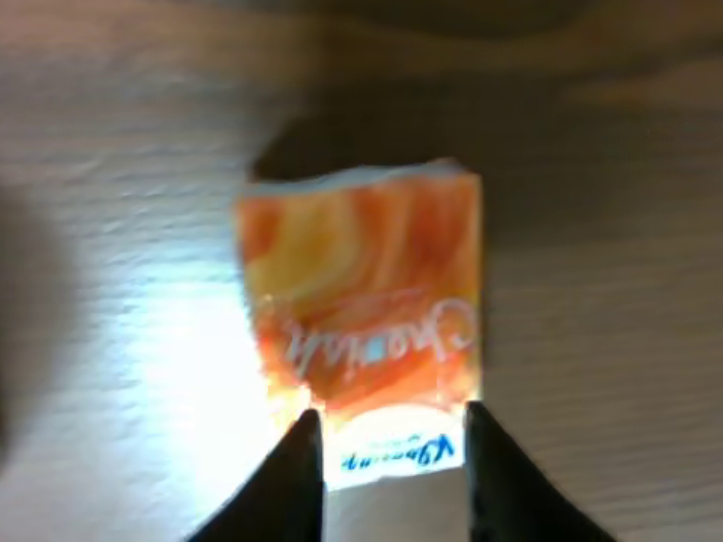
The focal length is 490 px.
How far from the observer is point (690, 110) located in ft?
0.40

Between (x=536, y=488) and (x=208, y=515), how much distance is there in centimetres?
12.7

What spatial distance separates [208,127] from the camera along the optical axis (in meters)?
0.12

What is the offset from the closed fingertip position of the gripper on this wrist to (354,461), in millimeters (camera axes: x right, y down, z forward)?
(-6, 8, 15)

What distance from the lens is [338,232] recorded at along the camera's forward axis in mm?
97

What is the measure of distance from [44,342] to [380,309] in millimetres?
93

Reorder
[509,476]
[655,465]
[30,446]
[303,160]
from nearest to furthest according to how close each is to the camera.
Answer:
1. [509,476]
2. [303,160]
3. [30,446]
4. [655,465]

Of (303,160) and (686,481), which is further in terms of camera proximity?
(686,481)

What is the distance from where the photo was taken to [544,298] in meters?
0.14

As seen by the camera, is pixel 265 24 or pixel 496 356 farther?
pixel 496 356

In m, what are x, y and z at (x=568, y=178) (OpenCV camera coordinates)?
(0.055, -0.025, 0.127)

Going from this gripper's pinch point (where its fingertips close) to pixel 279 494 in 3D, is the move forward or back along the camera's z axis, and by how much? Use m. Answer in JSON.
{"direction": "back", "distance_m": 0.031}

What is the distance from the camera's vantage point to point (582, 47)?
116 millimetres

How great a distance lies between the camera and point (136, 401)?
0.457ft

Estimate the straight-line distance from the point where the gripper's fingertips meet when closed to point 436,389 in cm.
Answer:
2.0

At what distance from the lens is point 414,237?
9.9cm

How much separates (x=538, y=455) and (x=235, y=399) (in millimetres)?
99

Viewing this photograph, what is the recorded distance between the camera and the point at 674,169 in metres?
0.13

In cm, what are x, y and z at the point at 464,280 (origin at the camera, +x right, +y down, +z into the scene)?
(2.2, 0.2, 10.4)

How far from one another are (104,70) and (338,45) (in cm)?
5.2

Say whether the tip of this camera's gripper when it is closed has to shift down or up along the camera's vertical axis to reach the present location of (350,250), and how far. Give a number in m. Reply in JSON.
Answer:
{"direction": "up", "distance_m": 0.038}

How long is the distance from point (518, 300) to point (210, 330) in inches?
3.39

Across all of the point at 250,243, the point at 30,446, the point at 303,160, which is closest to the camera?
the point at 250,243

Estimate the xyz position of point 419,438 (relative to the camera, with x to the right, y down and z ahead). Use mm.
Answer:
(13, 38, 110)

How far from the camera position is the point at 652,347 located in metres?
0.15

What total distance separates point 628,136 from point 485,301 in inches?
2.27
